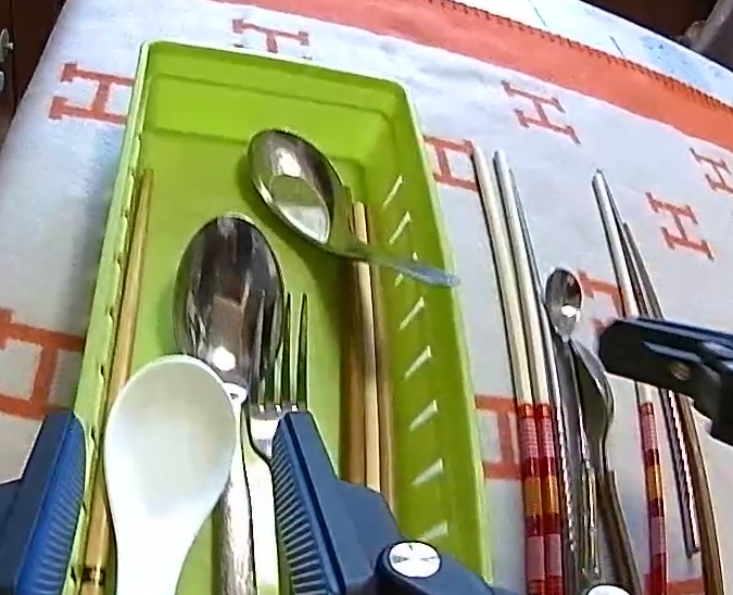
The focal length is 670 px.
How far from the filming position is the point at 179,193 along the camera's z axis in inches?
10.64

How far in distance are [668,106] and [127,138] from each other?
0.449m

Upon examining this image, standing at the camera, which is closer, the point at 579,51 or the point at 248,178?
the point at 248,178

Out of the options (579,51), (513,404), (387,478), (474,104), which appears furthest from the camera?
(579,51)

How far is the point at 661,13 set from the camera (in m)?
1.077

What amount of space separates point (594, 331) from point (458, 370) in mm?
132

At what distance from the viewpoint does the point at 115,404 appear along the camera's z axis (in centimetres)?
19.4

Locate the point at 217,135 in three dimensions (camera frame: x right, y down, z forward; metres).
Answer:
(-0.066, -0.074, 0.294)

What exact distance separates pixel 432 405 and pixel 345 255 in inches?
3.03

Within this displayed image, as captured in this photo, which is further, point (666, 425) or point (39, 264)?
point (666, 425)

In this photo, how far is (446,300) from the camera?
0.749 ft

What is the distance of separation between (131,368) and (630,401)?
224mm

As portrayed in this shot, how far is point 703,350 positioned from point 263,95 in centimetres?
20.7

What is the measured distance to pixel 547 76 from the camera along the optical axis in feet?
1.462

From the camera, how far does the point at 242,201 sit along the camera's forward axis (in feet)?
0.917

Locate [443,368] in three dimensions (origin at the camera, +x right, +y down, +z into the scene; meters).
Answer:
(0.026, 0.024, 0.224)

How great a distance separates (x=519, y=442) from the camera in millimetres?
263

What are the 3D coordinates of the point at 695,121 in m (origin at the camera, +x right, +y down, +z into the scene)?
(0.289, -0.138, 0.506)

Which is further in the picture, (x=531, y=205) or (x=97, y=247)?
(x=531, y=205)

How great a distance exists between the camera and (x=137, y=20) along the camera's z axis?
13.15 inches

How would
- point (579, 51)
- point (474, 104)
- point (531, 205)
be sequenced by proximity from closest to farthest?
1. point (531, 205)
2. point (474, 104)
3. point (579, 51)

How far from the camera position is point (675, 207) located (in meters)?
0.410

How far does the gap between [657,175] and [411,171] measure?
241 millimetres
